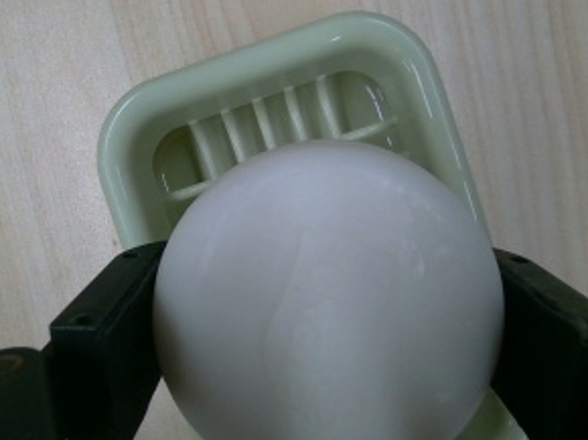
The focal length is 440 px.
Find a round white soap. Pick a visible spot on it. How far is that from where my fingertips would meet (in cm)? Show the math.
Where the fingertips would meet: at (307, 262), depth ≈ 11.2 cm
Round white soap: at (329, 297), depth ≈ 6.9 cm
Forward = object depth − fingertip depth = 6.9 − 11.2 = -4.3 cm
Right of the fingertips ≈ 0.0 cm
Down from the fingertips ≈ 0.3 cm
Total distance = √(forward² + right² + down²) = √((-4.3)² + 0.0² + 0.3²) = 4.3 cm
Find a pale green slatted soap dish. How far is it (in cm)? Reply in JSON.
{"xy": [386, 104], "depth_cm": 11.1}
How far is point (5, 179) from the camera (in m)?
0.138
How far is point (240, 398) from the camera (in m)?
0.073
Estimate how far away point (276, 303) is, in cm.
7.0
